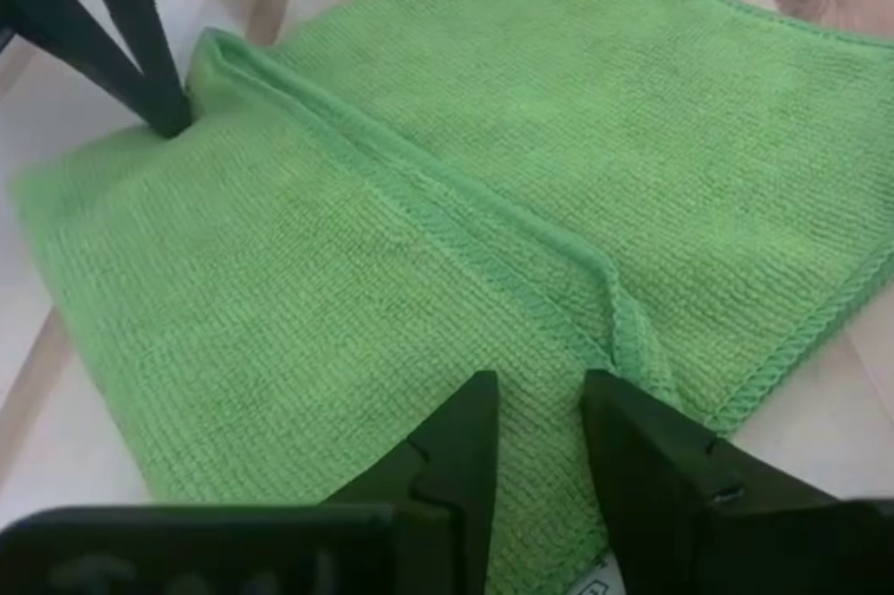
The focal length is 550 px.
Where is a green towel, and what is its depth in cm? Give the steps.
Position in the image: (544, 185)
Opposite edges: (54, 292), (874, 292)
Size in pixels = 874 - 54 = 820 px
Actual size ≈ 20.8 cm
Depth = focal length · actual size / size in pixels = 550 · 20.8 / 820 = 14.0 cm
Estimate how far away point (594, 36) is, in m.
0.173
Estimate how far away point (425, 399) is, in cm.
11.9
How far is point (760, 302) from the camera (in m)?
0.116
